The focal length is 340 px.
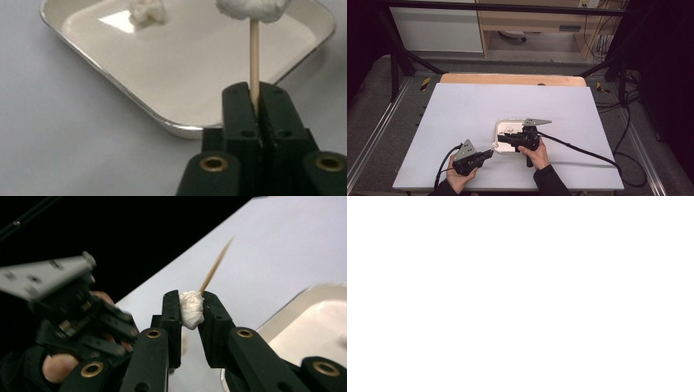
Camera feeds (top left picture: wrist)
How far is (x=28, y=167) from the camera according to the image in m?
0.162

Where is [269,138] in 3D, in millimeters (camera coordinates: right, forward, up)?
(23, 78, -10)

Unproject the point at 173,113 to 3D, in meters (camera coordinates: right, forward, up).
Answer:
(0.001, 0.181, -0.008)

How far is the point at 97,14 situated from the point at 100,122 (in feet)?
0.302

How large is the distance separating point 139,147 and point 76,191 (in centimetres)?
3.4

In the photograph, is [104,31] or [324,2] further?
[324,2]

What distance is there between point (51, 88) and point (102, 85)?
1.06 inches

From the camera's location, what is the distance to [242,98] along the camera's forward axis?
9.1 cm

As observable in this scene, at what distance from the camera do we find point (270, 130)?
0.077 m

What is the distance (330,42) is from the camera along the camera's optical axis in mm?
225

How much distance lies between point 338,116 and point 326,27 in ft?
0.227

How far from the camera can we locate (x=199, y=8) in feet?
0.802

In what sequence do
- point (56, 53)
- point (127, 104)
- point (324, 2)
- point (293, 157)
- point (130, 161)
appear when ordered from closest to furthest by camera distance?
point (293, 157) → point (130, 161) → point (127, 104) → point (56, 53) → point (324, 2)

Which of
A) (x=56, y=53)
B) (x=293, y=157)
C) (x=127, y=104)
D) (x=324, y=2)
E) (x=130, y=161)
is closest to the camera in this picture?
(x=293, y=157)

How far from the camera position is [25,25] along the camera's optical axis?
231 millimetres

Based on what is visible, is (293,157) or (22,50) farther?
(22,50)

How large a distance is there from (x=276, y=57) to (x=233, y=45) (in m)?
0.029

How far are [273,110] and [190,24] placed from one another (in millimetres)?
159

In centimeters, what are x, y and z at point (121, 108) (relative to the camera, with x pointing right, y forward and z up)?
(-2.7, 18.5, -0.6)

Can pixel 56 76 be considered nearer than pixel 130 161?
No

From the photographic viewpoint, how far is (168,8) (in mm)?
243

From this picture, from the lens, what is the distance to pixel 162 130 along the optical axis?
175mm

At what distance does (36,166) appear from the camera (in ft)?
0.533
